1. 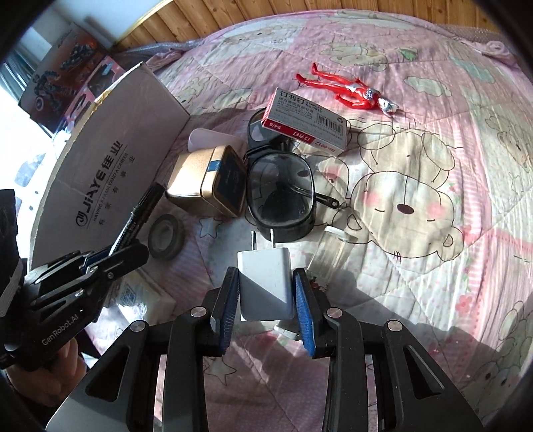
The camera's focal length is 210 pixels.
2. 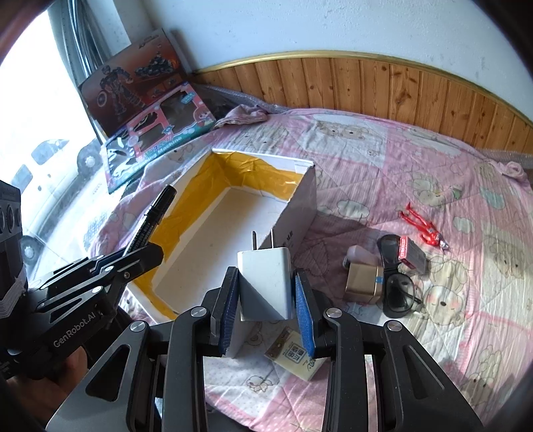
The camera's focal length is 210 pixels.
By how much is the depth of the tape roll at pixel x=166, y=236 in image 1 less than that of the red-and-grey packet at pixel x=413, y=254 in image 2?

5.5cm.

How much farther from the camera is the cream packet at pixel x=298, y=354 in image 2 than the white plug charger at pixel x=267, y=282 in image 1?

11.7cm.

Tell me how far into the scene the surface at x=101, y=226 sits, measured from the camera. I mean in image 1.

18.8cm.

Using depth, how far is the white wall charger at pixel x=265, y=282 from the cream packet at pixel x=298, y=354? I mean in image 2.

19.1cm.

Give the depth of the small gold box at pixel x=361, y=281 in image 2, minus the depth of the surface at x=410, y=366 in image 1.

20.4cm.

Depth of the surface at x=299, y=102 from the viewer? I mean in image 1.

14.7cm.

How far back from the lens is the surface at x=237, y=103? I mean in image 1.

23.8cm.

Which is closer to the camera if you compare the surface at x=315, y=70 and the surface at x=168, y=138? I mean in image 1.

The surface at x=315, y=70.

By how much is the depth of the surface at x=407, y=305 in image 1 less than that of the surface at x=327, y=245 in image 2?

24.1cm.

